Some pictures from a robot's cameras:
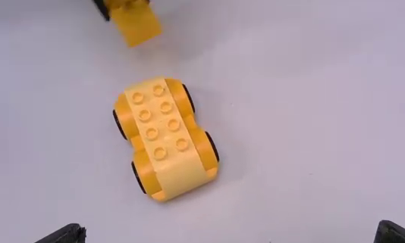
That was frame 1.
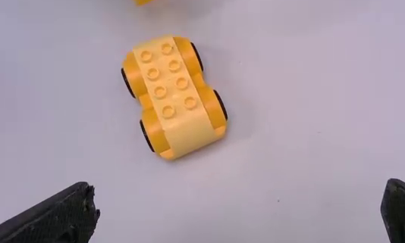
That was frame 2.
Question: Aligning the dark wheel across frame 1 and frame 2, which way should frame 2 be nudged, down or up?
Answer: Down

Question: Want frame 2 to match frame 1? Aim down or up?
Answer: Up

